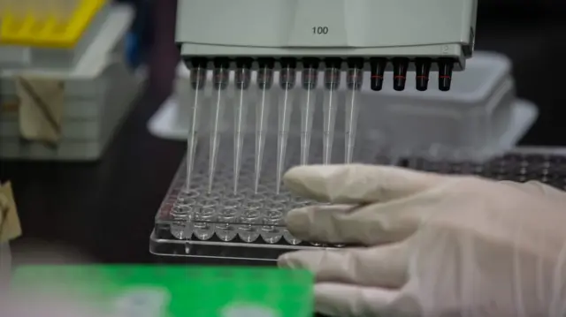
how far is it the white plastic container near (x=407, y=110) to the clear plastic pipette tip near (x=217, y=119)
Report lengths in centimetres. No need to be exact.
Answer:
13
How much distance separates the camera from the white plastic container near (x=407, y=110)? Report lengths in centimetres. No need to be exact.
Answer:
63
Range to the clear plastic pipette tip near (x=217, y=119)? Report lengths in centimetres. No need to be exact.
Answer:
54
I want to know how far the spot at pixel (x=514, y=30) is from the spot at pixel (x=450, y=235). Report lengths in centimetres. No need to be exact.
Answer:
40
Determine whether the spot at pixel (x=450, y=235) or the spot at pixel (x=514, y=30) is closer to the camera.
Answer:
spot at pixel (x=450, y=235)
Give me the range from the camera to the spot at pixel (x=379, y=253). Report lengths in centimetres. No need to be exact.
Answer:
47
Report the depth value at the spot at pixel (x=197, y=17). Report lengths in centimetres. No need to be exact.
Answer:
52
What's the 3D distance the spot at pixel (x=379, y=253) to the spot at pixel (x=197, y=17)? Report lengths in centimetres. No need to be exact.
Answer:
13
